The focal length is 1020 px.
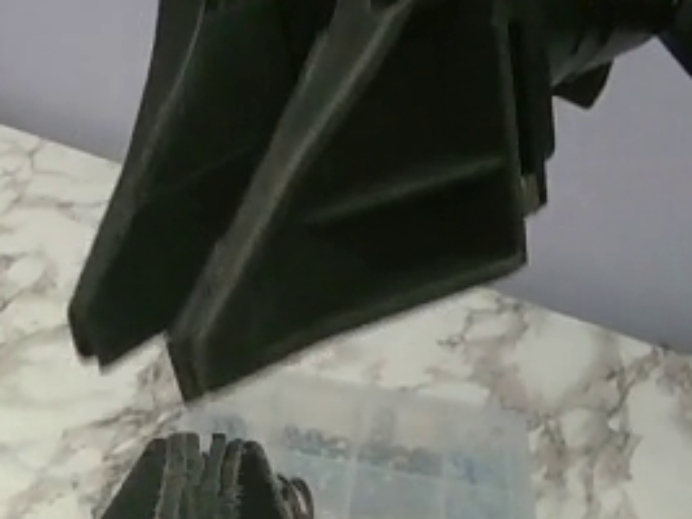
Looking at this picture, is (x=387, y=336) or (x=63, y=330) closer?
(x=63, y=330)

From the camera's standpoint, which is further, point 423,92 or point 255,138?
point 255,138

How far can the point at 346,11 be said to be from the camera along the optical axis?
0.659 feet

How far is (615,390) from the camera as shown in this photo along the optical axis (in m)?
0.728

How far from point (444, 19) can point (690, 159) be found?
579mm

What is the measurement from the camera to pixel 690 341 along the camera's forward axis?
804 millimetres

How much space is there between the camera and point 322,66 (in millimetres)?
199

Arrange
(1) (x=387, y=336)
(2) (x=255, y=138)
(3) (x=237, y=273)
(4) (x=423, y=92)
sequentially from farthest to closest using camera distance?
(1) (x=387, y=336), (2) (x=255, y=138), (4) (x=423, y=92), (3) (x=237, y=273)

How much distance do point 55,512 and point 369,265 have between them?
0.407 metres

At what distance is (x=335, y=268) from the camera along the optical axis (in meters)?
0.205

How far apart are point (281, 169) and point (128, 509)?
0.097 meters

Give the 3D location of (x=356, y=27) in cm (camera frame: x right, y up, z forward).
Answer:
(0.2, 4.4, 19.9)

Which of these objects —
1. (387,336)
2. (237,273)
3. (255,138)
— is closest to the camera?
(237,273)

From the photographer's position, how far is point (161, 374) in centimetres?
66.6

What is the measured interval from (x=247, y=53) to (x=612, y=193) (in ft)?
1.908

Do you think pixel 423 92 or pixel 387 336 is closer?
pixel 423 92

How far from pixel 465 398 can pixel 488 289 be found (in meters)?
0.138

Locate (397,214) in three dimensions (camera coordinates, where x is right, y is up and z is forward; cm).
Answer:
(1.0, 0.9, 21.4)

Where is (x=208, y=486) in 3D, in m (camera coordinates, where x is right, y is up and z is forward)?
(-0.016, -0.027, 0.118)

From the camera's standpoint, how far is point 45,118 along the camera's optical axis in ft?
3.089

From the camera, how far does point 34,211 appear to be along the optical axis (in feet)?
2.662

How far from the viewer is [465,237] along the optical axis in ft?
0.727

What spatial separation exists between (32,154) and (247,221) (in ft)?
2.460
